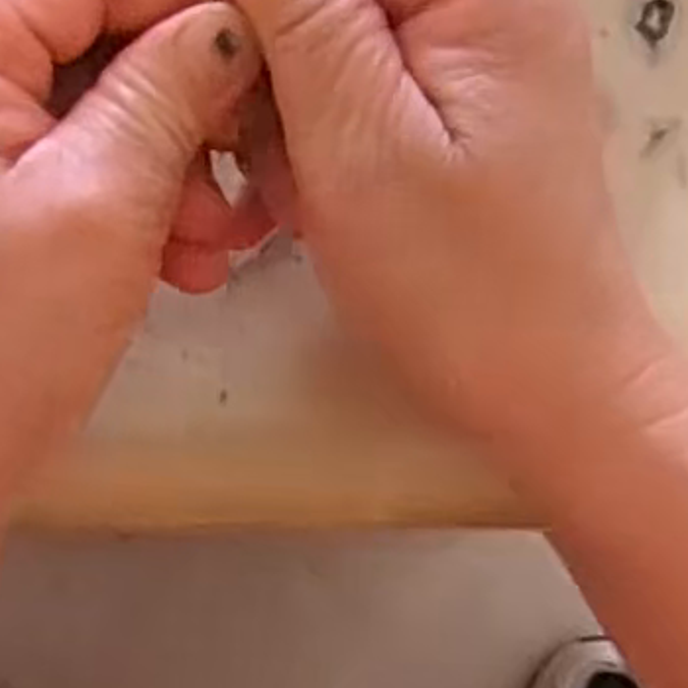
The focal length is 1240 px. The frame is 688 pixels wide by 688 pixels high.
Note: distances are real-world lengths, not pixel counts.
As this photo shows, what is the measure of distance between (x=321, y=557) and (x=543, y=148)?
0.608 meters

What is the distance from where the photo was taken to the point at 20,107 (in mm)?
198

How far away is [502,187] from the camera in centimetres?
19.7

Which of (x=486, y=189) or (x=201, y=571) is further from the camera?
(x=201, y=571)

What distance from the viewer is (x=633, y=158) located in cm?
29.0

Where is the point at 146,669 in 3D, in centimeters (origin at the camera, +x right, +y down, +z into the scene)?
(-12.0, 19.7, 76.6)

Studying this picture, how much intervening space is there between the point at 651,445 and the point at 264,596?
23.39 inches

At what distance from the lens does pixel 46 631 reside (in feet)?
2.477

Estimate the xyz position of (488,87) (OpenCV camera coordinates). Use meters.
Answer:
(0.023, -0.041, 0.198)

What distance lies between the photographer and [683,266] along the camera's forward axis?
0.286 meters

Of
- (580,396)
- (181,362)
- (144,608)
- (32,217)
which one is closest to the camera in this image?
(32,217)

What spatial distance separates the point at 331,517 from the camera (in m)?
0.282

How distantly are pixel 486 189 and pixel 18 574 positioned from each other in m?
0.615

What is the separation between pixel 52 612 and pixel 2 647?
0.035 meters

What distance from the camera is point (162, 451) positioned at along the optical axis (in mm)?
273

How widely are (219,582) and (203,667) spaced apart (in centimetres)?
5.0

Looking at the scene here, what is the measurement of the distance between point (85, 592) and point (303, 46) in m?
0.617

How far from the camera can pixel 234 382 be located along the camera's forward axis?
27.3cm

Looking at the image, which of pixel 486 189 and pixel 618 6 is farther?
pixel 618 6

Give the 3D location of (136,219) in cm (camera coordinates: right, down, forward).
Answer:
(-3.3, -2.0, 19.6)

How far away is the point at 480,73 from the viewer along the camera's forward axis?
198 mm

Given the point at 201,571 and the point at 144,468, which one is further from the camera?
the point at 201,571

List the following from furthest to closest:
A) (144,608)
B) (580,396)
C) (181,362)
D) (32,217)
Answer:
1. (144,608)
2. (181,362)
3. (580,396)
4. (32,217)
